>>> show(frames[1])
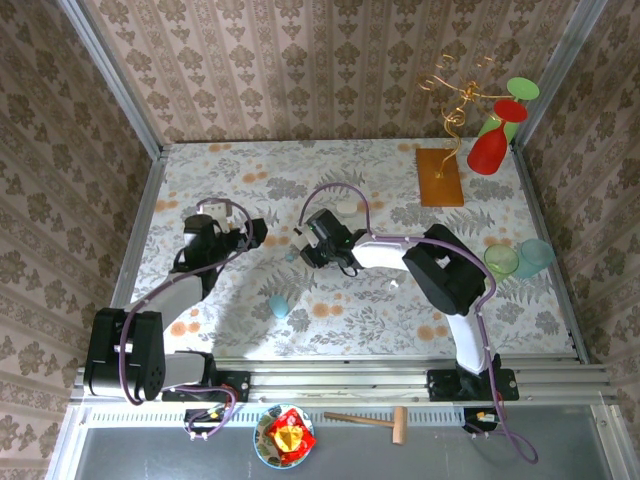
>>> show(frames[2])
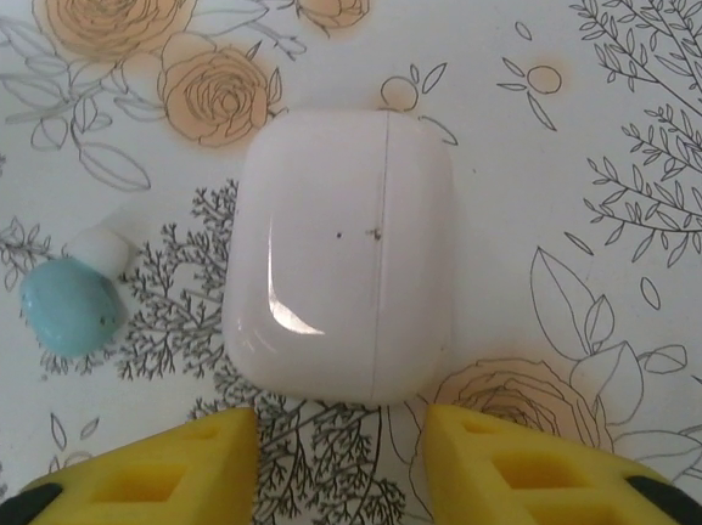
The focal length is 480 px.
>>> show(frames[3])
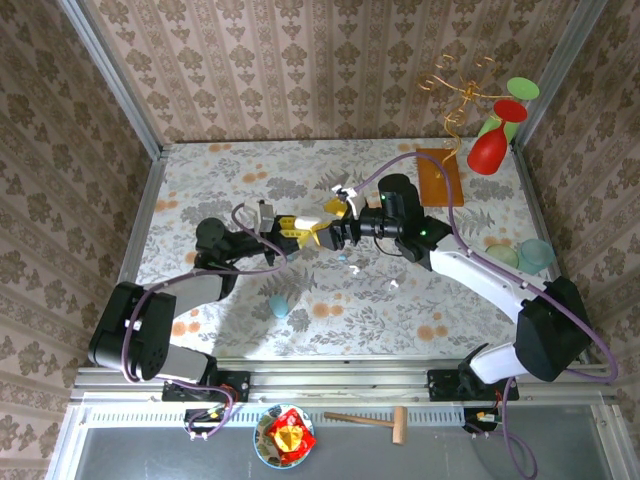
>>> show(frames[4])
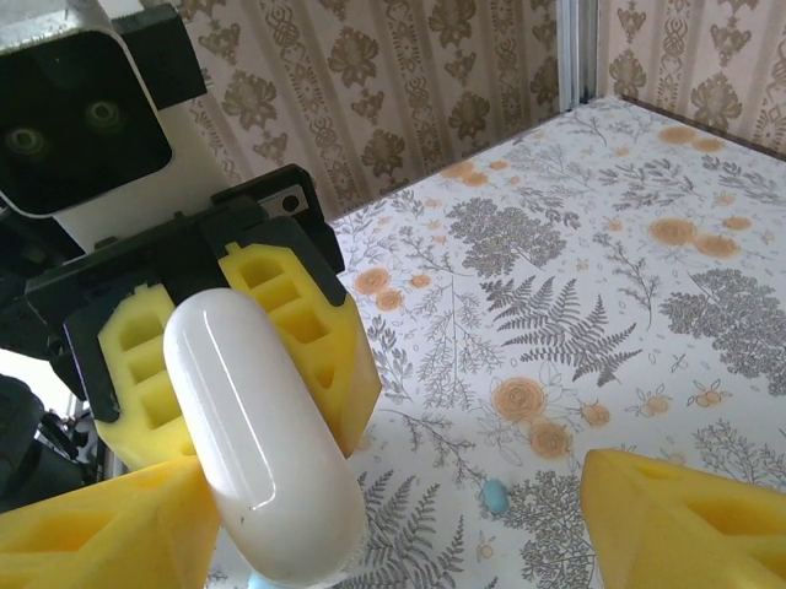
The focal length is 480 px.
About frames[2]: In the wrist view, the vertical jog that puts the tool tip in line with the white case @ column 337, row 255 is 3.3 cm up.
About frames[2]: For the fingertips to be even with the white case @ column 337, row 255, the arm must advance 1.1 cm.
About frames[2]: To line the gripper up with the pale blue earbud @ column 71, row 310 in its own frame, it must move 2.1 cm up.
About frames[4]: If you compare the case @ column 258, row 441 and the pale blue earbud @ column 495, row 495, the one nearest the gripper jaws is the case.
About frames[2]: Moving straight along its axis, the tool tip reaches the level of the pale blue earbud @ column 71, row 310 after 1.1 cm.
